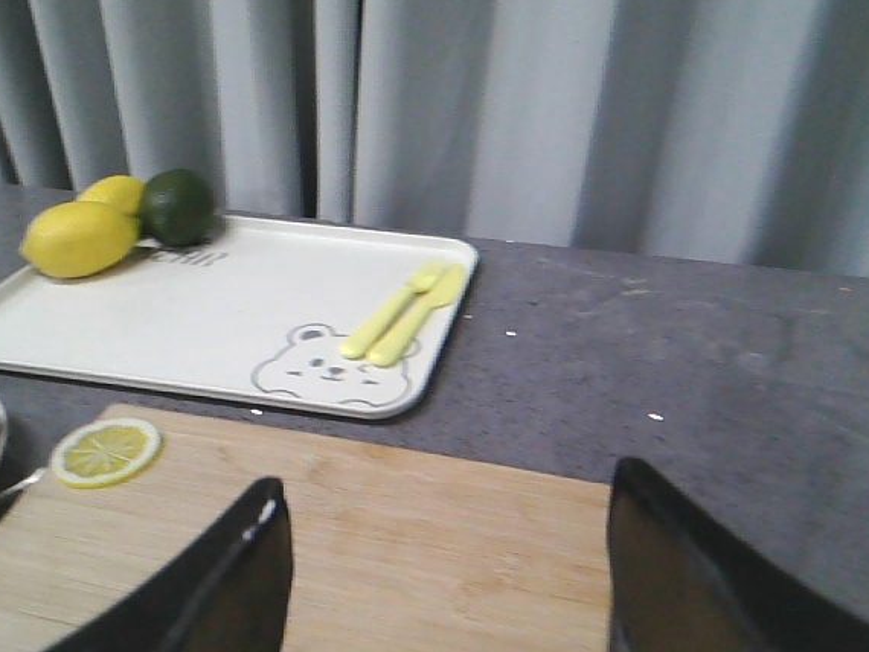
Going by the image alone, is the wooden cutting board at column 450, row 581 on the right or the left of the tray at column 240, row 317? Right.
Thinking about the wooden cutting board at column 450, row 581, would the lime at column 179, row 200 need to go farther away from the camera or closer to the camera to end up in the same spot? Closer.
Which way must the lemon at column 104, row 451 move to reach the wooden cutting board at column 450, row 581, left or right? Right.
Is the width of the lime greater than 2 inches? Yes.
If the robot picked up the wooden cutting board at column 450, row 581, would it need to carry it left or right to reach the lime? Left.
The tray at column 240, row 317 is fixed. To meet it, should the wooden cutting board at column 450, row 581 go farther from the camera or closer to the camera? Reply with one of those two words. Farther.
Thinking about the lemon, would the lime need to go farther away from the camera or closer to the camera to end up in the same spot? Closer.
